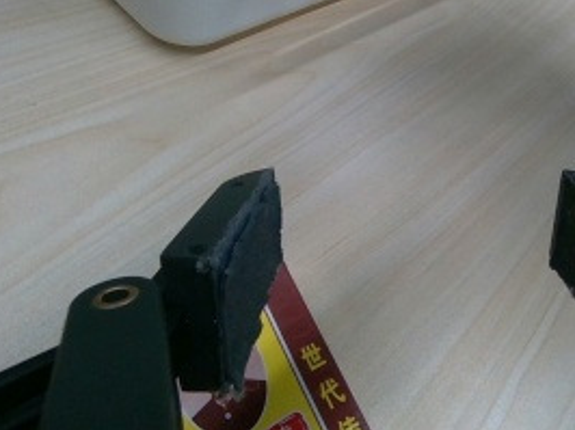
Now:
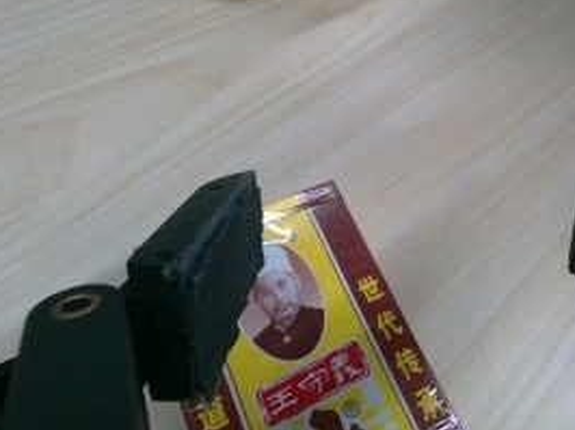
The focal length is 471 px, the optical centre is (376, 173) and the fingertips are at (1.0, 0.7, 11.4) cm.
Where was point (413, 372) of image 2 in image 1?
out of view
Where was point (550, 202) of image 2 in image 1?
[485, 257]
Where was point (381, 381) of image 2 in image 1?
out of view
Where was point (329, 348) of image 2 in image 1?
[272, 422]
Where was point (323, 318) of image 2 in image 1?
[265, 390]
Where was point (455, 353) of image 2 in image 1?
[397, 413]
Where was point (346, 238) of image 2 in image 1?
[289, 305]
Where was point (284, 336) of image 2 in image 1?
[226, 412]
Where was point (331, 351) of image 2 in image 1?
[274, 424]
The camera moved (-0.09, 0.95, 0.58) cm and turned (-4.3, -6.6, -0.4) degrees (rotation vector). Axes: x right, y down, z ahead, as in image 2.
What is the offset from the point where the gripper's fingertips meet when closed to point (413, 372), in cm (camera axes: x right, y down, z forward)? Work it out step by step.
Match in image 1: out of view, so can't triangulate
Depth ≈ 12.2 cm
Right of the camera = (x − centre x) × depth ÷ focal length = (413 − 376) × 12.2 ÷ 471 = 1.0 cm
Down from the camera = (y − centre y) × depth ÷ focal length = (372 − 173) × 12.2 ÷ 471 = 5.2 cm
From the fingertips = (right, down, depth) − fingertips = (1.0, 5.2, 12.2) − (1.0, 0.7, 11.4) = (0.0, 4.5, 0.8) cm
Between the fingers? no
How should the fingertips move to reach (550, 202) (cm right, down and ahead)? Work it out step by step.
Match in image 1: (485, 257)
Lens distortion: small
With the camera's turn undone = (485, 257) rotated by (4.3, 6.6, 0.4) degrees = (542, 224)
Shift in y = 224 − 202 = 22 px
Pixels from centre = 224 − 173 = 51 px
Depth = (focal length × move down − pixels from centre × move ahead) ÷ shift = (471 × 0.95 − 51 × 0.58) ÷ 22 = (447.45 − 29.58) ÷ 22 = 417.87 ÷ 22 = 19.0 cm
Right of the camera = (x − centre x) × depth ÷ focal length = (550 − 376) × 19.0 ÷ 471 = 7.0 cm
Down from the camera = (y − centre y) × depth ÷ focal length = (202 − 173) × 19.0 ÷ 471 = 1.2 cm
From the fingertips = (right, down, depth) − fingertips = (7.0, 1.2, 19.0) − (1.0, 0.7, 11.4) = (6.0, 0.5, 7.6) cm
Between the fingers? no
